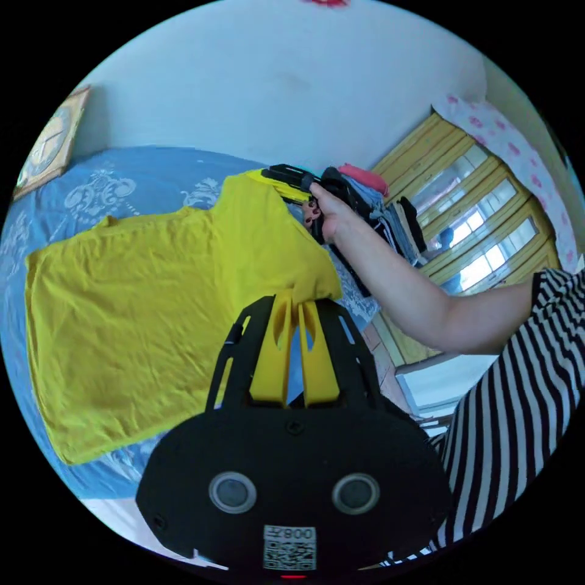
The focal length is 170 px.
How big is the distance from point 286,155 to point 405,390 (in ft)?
11.036

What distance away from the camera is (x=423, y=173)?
4.807ft

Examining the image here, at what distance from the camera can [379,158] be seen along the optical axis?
173.8 centimetres

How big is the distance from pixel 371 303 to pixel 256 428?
0.880 metres

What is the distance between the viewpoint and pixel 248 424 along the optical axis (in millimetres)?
47

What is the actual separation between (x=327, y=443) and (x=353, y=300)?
735mm

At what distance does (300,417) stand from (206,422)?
3.4 cm

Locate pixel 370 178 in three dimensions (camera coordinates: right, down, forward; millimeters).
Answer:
(730, -1154, 1332)

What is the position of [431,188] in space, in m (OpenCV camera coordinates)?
(1.753, -1.395, 1.489)

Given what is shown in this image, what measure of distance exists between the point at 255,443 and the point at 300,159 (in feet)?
6.478

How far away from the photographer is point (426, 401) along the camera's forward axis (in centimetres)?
183.2

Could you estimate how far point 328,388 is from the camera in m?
0.065

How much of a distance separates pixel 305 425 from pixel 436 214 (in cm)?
259.2

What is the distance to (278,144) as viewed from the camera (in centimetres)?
114.0

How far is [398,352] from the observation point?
2.241m

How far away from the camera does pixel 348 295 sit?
2.365 feet

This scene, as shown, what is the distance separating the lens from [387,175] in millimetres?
1777

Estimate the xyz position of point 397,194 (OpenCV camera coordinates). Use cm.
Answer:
(135.4, -137.3, 178.5)
